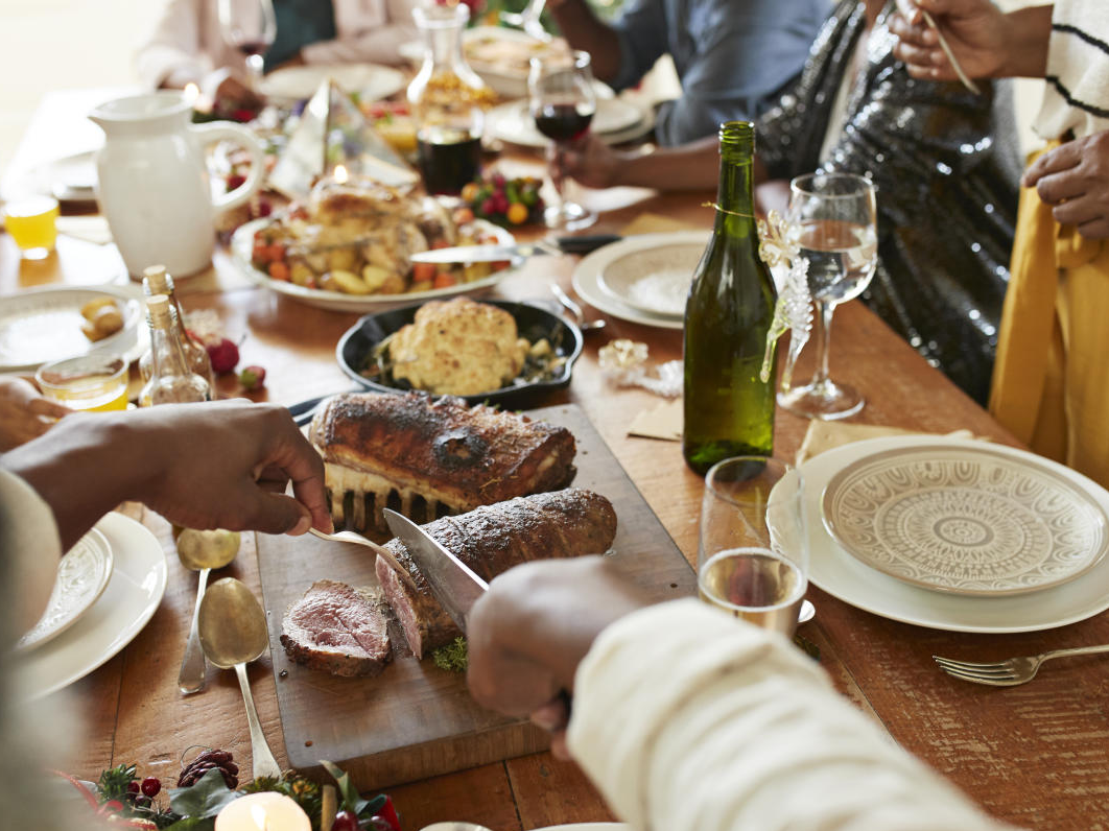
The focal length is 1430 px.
The silver fork at [1032, 664] is how far from the camera? Report lengths in m.
Answer:
0.987 m
The decorative patterned plate at [964, 520] is how far from the camera? Report lengths in m.
Answer:
1.120 m
The green wine bottle is how far from the camera? Report lengths in m.
Answer:
1.207 m
The stemmed wine glass at [831, 272] is how far from the camera? Report lengths in m.
Answer:
1.307 m
The white dinner plate at [965, 607] is how far from the camera? Report lengths in m.
Answer:
1.026 m
Does the green wine bottle fit in 0.1 m of space side to side?
Answer:
Yes
Which is largest, the stemmed wine glass at [831, 272] or the green wine bottle?
Answer:
The green wine bottle
